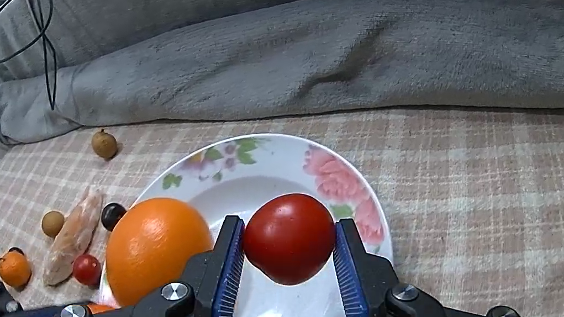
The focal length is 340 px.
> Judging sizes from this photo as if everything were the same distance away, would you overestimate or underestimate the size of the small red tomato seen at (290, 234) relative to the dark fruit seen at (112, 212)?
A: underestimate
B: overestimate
B
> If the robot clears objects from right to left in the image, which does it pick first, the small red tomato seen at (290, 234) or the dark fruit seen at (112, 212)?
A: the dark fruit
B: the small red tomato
B
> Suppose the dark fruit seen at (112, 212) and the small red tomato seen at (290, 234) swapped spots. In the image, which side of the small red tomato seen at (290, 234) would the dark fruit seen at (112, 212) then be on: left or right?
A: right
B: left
A
